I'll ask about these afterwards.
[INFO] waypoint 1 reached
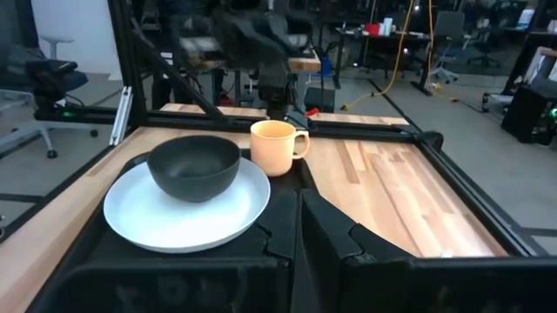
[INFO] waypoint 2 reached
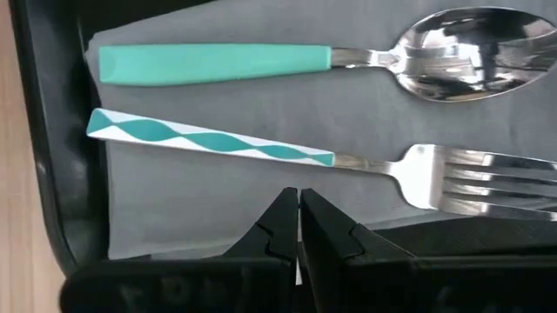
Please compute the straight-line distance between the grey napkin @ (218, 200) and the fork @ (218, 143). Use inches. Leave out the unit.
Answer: 1.2
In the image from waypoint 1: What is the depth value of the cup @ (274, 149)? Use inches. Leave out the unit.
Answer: 20.5
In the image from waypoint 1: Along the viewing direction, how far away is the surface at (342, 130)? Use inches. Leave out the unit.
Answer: 29.4
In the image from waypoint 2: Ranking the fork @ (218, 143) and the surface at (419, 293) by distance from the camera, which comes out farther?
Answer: fork @ (218, 143)
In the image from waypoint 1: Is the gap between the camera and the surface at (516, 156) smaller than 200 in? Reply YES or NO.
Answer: YES
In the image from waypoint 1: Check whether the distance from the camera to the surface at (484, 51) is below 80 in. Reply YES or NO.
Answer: NO
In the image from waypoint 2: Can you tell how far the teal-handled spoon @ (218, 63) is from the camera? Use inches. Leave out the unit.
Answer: 5.1
